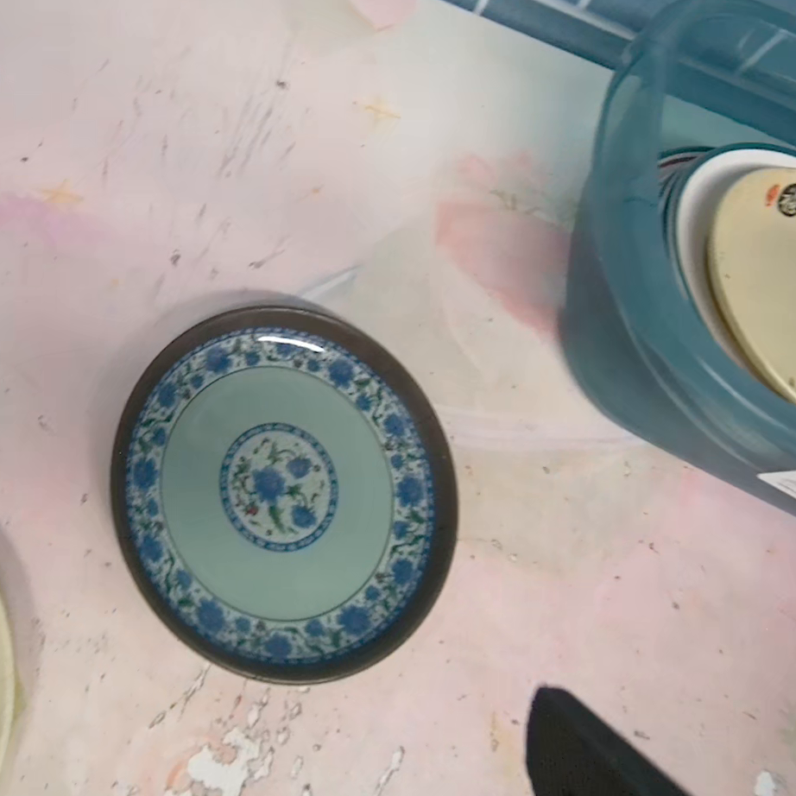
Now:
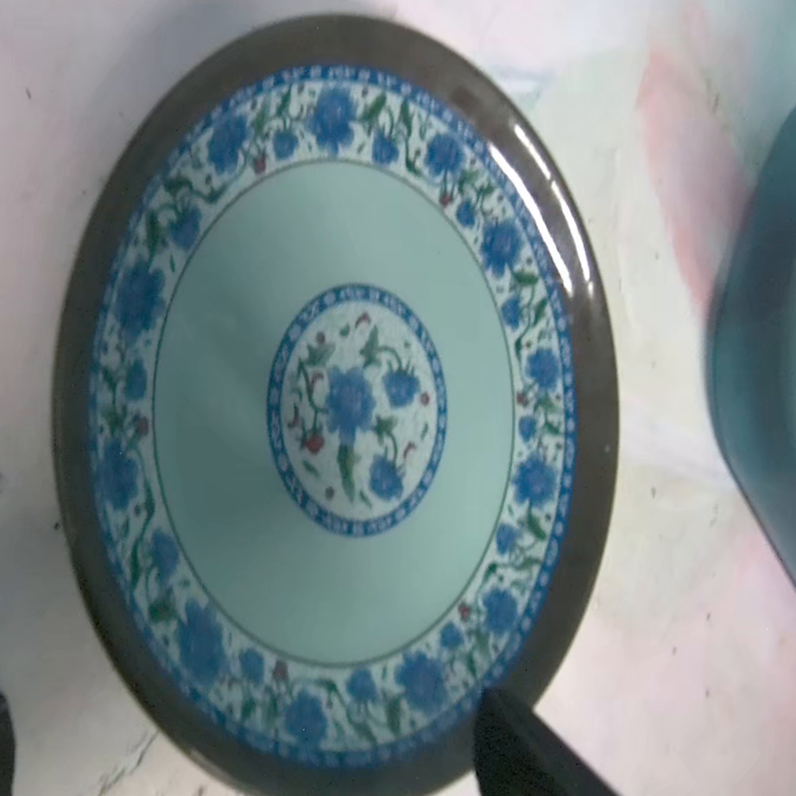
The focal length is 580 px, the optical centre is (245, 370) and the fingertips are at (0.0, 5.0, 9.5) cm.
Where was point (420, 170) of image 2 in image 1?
[276, 358]
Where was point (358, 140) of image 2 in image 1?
[235, 361]
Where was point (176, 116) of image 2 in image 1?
[138, 398]
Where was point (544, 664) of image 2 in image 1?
[433, 594]
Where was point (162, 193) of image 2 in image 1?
[142, 429]
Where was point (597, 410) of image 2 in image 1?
[431, 439]
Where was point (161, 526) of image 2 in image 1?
[180, 566]
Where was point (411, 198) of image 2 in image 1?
[277, 372]
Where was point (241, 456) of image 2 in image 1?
[214, 526]
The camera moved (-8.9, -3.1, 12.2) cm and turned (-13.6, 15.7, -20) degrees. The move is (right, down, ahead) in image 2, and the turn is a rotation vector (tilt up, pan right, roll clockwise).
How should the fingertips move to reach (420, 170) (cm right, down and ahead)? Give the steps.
Same point in image 1: (276, 358)
Lens distortion: small
Without the rotation = (276, 358) rotated by (13.6, -15.7, 20) degrees = (143, 201)
Parallax in x = 143 - 420 = -277 px
Pixels from centre = 143 - 245 = -102 px
Depth = (focal length * move right - pixels from centre * move ahead) / parallax = (580 * (-8.9) - (-102) * 12.2) / (-277) = (-5162 - (-1244.4)) / (-277) = -3917.6 / (-277) = 14.1 cm
Right of the camera ≈ 4.3 cm
Down from the camera ≈ -4.6 cm
From the fingertips = (right, down, depth) - fingertips = (4.3, -4.6, 14.1) - (0.0, 5.0, 9.5) = (4.3, -9.6, 4.6) cm
Would closing now pinch that exact spot? no
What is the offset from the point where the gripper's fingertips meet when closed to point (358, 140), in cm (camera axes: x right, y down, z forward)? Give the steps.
Same point in image 1: (235, 361)
Lens distortion: small
Without the rotation = (235, 361) rotated by (13.6, -15.7, 20) degrees = (100, 186)
Parallax in x = 100 - 358 = -258 px
Pixels from centre = 100 - 245 = -145 px
Depth = (focal length * move right - pixels from centre * move ahead) / parallax = (580 * (-8.9) - (-145) * 12.2) / (-258) = (-5162 - (-1769)) / (-258) = -3393 / (-258) = 13.2 cm
Right of the camera ≈ 2.6 cm
Down from the camera ≈ -4.9 cm
From the fingertips = (right, down, depth) - fingertips = (2.6, -4.9, 13.2) - (0.0, 5.0, 9.5) = (2.6, -9.9, 3.7) cm
Would closing now pinch that exact spot? no
